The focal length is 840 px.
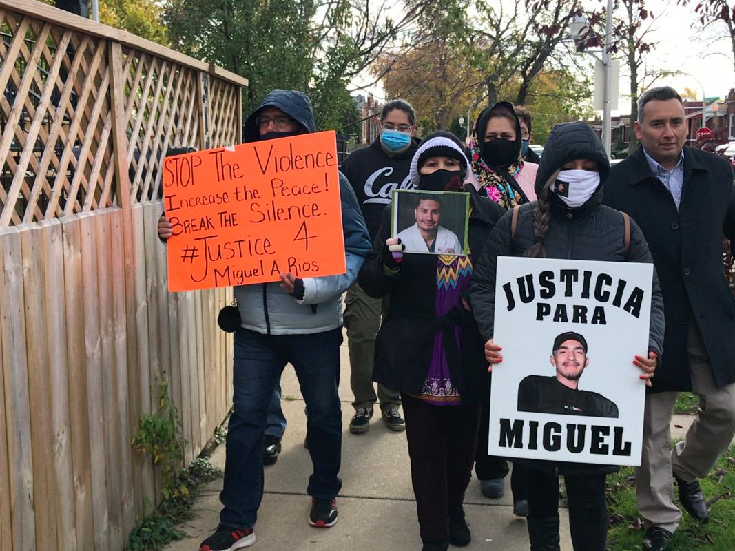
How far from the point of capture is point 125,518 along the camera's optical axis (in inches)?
148

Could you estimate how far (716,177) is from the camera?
11.9ft

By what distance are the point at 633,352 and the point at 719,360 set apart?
0.76m

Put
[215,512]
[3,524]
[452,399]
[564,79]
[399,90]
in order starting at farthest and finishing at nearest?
[399,90], [564,79], [215,512], [452,399], [3,524]

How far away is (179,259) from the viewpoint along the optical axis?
3623 mm

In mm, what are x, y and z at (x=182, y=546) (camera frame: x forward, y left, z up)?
(3849, 837, -1227)

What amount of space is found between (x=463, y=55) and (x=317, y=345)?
13182 mm

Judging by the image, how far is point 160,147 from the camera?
4.35 meters

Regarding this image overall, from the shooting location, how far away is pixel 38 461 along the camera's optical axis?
294 cm

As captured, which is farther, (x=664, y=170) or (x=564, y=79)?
(x=564, y=79)

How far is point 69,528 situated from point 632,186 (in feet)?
8.76

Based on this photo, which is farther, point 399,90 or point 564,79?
point 399,90

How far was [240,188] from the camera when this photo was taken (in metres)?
3.60

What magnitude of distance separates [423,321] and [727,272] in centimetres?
406

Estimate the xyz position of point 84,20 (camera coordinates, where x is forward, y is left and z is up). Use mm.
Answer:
(3201, 1060, 956)

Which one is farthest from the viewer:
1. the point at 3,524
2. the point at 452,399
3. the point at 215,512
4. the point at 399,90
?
the point at 399,90

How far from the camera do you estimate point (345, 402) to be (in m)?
6.06

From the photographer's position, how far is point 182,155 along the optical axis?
363 centimetres

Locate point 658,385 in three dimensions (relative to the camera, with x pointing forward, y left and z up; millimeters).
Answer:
(3582, -1254, -473)

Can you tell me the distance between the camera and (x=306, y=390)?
390 centimetres

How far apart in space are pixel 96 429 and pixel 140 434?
43cm

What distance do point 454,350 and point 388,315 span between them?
35 cm

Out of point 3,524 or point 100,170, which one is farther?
point 100,170
